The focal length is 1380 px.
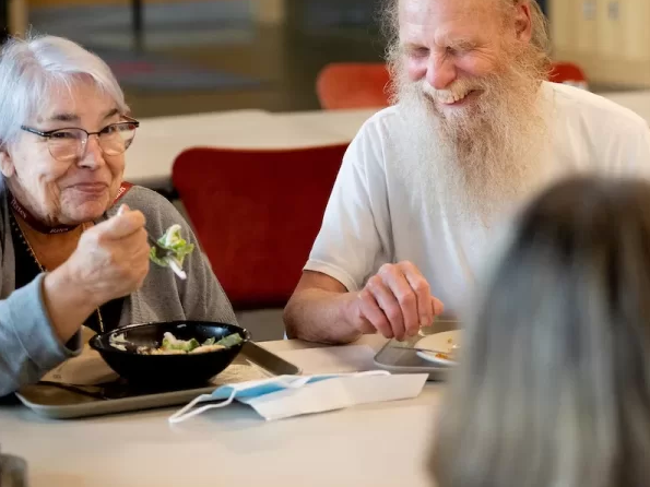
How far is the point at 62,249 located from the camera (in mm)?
2466

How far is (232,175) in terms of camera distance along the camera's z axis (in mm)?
3773

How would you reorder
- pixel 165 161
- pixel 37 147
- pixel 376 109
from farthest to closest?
pixel 376 109, pixel 165 161, pixel 37 147

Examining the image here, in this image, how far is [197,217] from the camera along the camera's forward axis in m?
3.83

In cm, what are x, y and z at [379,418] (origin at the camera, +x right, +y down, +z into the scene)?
(8, 26, 202)

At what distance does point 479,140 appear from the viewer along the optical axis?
2805 millimetres

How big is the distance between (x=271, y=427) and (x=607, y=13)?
986 cm

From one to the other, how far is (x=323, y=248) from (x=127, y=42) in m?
13.9

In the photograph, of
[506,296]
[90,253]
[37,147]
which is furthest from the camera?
[37,147]

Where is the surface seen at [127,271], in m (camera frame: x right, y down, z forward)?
(-0.29, 0.04, 2.00)

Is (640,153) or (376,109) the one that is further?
(376,109)

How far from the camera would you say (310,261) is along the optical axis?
2755mm

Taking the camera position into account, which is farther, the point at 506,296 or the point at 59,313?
the point at 59,313

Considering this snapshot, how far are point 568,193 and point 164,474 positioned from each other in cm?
104

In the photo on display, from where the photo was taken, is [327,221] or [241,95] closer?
[327,221]

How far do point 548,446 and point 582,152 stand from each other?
6.49ft

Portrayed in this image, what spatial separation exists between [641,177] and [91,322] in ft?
5.50

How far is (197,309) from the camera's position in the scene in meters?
2.55

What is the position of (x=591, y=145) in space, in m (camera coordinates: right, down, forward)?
(0.54, -0.20, 2.77)

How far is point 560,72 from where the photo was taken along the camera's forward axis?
6.04 m

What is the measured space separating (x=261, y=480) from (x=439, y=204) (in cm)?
112

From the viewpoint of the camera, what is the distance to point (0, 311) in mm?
2040

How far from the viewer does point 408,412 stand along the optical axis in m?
2.04
